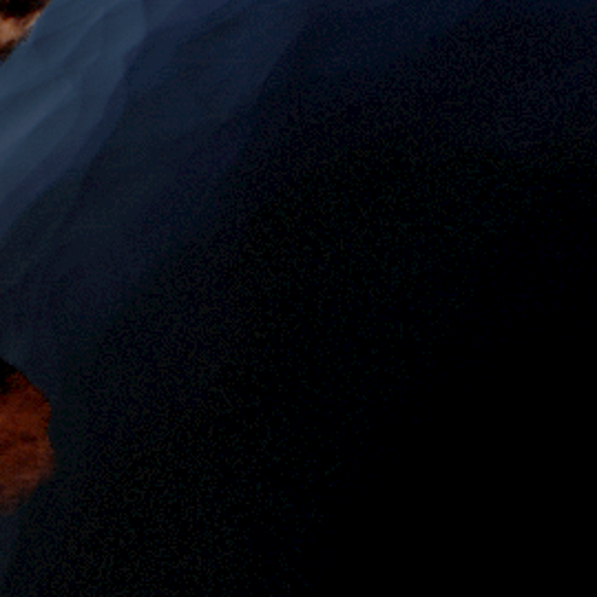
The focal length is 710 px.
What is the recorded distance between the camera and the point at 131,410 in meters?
11.8

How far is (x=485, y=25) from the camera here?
14.5 metres

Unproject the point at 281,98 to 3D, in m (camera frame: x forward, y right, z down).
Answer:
(16.00, -0.36, -4.13)

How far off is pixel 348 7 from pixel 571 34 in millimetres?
5762

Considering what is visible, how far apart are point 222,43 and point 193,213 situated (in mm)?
6249

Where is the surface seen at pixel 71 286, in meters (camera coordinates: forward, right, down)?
(14.94, -4.72, -0.14)

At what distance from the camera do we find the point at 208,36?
1947 cm

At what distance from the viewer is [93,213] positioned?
646 inches

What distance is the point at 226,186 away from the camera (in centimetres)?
1476

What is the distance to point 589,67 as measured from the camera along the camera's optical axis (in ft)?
40.9

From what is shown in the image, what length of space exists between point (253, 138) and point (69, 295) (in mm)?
5026

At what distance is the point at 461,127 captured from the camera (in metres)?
12.9

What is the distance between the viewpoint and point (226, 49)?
18.6 meters

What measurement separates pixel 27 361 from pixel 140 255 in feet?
10.1

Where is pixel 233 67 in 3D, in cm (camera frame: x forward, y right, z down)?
(1785, -155, -531)

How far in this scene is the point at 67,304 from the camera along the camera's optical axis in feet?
47.9
